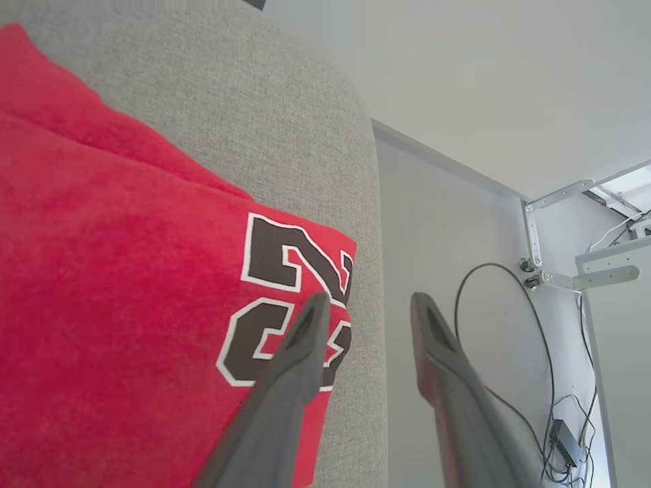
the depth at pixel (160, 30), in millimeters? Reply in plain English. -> The distance from the camera to pixel (160, 30) is 256 millimeters.
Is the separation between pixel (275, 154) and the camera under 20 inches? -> yes
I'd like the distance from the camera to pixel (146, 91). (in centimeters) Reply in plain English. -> Pixel (146, 91) has a depth from the camera of 23.1 centimeters.
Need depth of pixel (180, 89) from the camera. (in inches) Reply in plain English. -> The camera is separated from pixel (180, 89) by 9.7 inches.
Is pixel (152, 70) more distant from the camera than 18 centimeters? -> yes
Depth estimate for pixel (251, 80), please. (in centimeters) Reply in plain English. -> The distance between the lens and pixel (251, 80) is 29.0 centimeters.
